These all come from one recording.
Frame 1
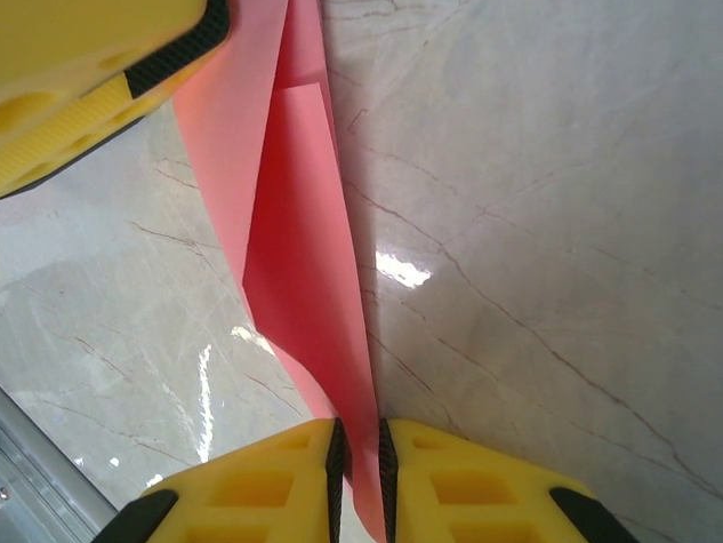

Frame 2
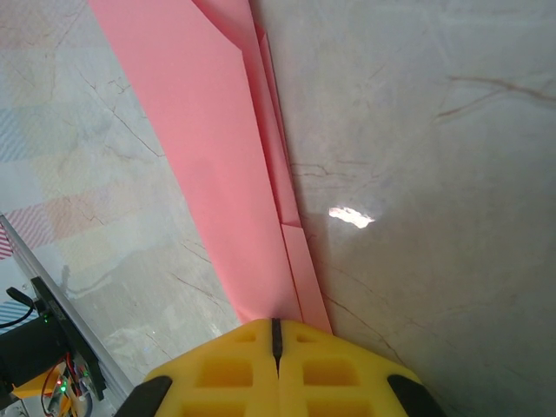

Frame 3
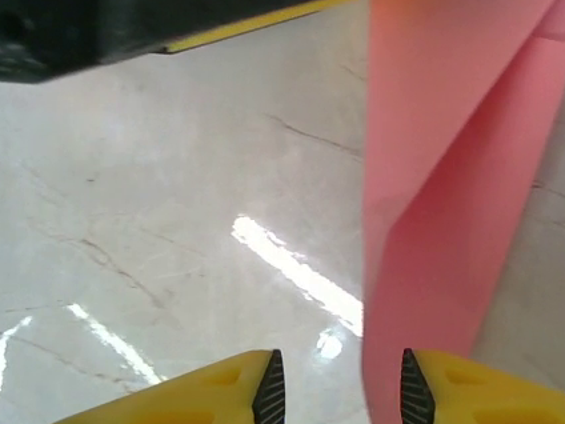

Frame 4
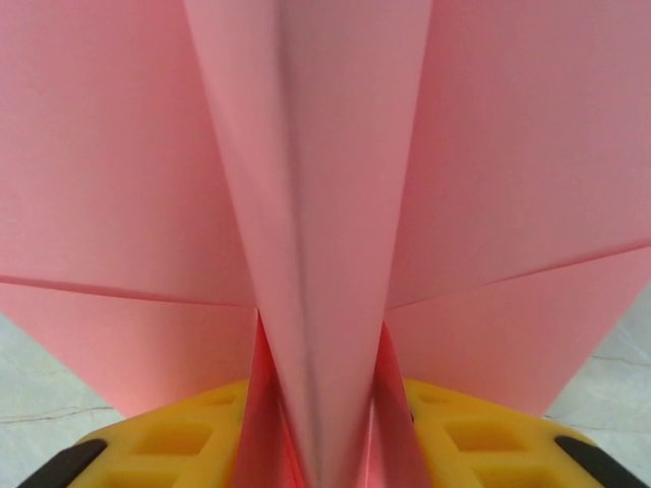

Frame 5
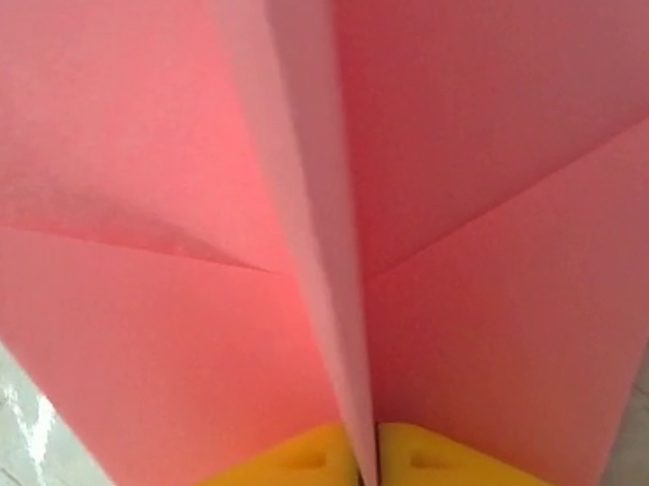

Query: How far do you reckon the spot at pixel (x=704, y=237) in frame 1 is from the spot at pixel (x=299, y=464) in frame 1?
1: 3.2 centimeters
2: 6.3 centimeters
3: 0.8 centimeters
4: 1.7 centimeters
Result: 2
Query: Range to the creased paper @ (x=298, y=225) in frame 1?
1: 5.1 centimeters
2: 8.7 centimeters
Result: 2
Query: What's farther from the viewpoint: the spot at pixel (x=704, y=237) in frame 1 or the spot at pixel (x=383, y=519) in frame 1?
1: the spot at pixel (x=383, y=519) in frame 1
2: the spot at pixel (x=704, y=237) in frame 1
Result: 1
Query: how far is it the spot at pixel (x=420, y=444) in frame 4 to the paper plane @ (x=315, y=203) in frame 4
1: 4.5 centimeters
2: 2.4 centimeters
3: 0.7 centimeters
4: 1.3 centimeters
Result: 1
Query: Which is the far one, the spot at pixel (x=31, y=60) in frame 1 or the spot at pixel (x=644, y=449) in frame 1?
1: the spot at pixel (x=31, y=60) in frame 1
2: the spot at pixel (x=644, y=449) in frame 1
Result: 2
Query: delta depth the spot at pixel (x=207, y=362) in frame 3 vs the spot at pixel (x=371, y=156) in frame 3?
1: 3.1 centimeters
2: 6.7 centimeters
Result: 1
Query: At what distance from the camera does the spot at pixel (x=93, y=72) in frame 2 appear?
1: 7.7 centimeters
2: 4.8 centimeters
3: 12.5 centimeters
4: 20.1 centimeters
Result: 3
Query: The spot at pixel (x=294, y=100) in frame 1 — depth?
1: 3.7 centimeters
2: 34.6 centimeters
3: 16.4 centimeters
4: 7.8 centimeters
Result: 4
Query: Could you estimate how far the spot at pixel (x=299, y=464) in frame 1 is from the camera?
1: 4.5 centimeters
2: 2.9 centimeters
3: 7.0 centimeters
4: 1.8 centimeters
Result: 3
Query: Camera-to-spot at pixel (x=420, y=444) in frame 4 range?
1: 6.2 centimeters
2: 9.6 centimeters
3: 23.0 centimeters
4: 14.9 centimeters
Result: 1
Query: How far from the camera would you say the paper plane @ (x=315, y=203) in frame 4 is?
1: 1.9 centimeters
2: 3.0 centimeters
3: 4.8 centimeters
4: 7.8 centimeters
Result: 4
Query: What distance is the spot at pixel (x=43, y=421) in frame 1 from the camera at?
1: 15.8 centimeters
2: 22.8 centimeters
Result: 2
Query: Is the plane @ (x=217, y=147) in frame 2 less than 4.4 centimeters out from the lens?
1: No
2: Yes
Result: 1
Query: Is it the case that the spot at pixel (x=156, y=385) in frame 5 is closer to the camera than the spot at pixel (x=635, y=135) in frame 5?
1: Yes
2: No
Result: 2
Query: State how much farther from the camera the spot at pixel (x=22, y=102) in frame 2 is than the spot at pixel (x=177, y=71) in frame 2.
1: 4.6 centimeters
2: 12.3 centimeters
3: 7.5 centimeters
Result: 2
